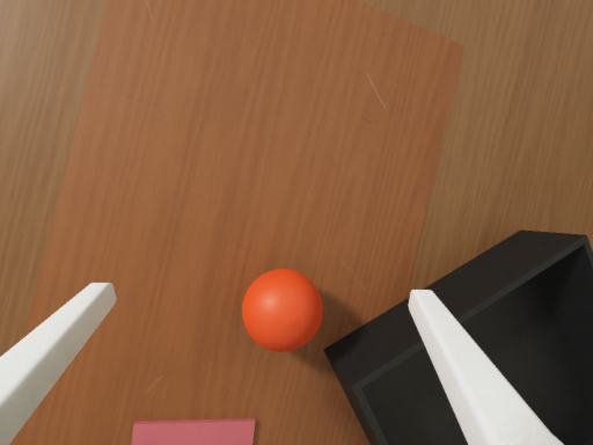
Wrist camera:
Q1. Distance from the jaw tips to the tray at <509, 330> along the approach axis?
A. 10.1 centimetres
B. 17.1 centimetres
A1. A

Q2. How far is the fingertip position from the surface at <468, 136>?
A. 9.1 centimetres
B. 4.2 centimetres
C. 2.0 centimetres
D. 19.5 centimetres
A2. D

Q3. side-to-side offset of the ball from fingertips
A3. Right: 0.3 centimetres

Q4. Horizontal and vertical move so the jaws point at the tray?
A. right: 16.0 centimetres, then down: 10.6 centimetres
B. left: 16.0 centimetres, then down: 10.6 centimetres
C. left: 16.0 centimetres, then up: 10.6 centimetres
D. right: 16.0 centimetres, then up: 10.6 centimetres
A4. A

